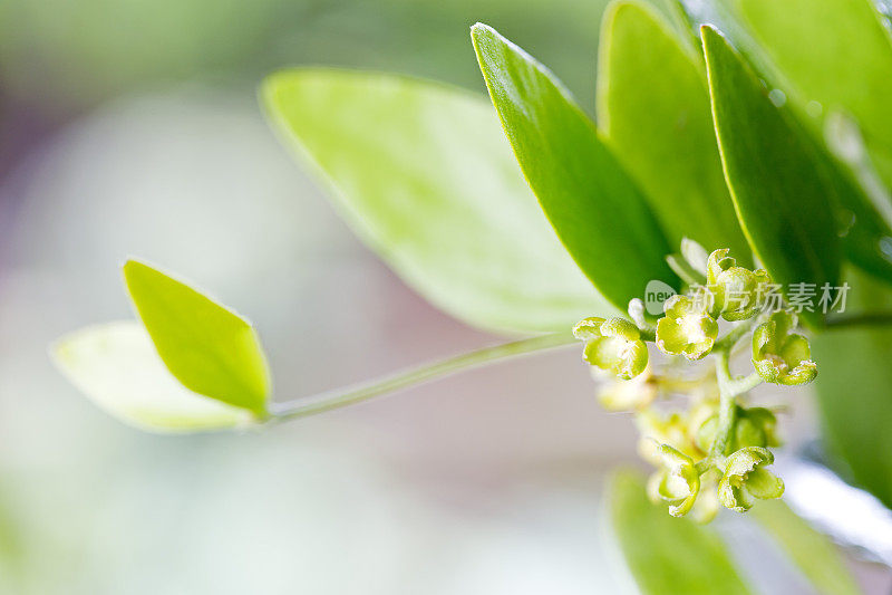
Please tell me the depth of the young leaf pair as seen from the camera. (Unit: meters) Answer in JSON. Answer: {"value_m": 0.117}
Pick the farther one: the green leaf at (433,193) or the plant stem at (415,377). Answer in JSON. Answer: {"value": "green leaf"}
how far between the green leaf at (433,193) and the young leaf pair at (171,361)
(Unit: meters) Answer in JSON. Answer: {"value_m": 0.037}
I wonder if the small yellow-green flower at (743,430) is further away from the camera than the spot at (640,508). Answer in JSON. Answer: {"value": false}
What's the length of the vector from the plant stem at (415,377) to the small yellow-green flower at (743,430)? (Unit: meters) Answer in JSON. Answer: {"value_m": 0.030}
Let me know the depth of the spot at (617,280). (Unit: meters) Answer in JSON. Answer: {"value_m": 0.110}
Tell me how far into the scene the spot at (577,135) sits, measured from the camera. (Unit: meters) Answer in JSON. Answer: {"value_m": 0.110}
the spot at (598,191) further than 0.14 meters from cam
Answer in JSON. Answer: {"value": false}
